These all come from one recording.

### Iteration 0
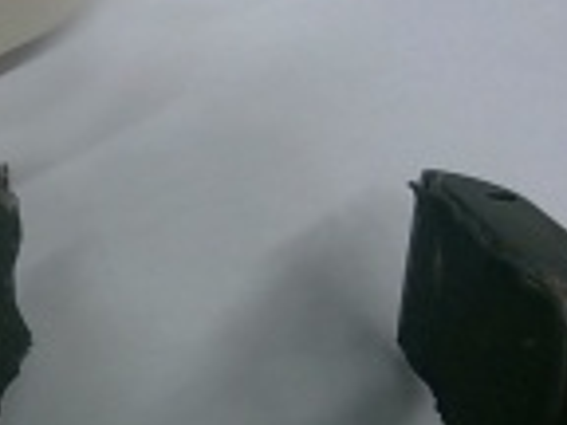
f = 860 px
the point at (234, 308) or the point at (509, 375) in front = the point at (509, 375)
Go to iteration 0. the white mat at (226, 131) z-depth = 4.9 inches
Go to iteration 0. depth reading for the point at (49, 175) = 4.6 inches

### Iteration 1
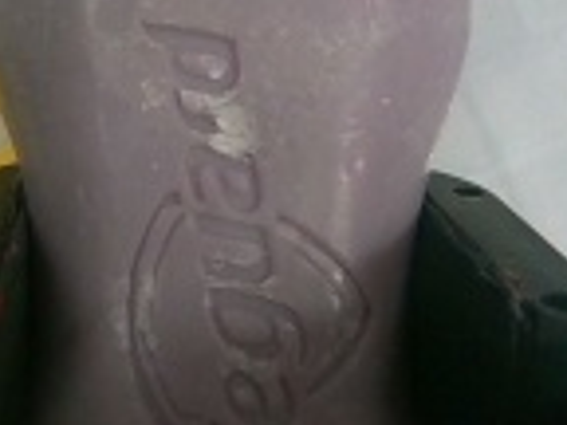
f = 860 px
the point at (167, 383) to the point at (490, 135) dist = 4.5 inches
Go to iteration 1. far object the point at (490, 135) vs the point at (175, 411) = the point at (490, 135)

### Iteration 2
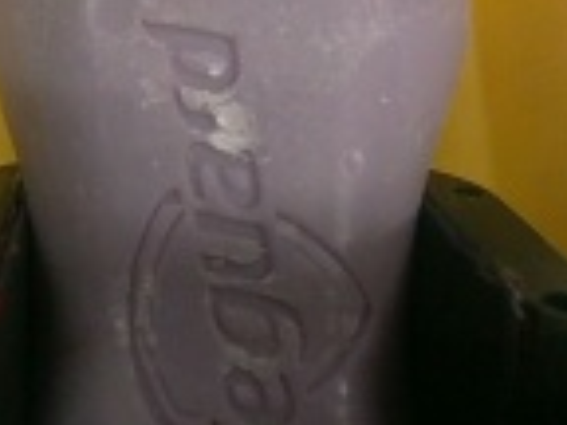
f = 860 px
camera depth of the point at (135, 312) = 2.8 inches
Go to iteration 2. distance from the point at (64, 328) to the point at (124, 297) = 0.3 inches
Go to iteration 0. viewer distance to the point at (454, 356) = 3.5 inches
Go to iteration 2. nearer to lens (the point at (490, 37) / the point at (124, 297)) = the point at (124, 297)
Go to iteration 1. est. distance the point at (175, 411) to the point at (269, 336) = 0.4 inches
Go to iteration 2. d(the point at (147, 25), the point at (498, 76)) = 2.2 inches
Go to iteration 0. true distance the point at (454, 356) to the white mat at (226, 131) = 2.0 inches
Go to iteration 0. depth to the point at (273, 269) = 4.6 inches
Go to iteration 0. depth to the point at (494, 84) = 5.4 inches
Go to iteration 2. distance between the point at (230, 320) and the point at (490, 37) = 2.3 inches
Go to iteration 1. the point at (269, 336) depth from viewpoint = 2.9 inches
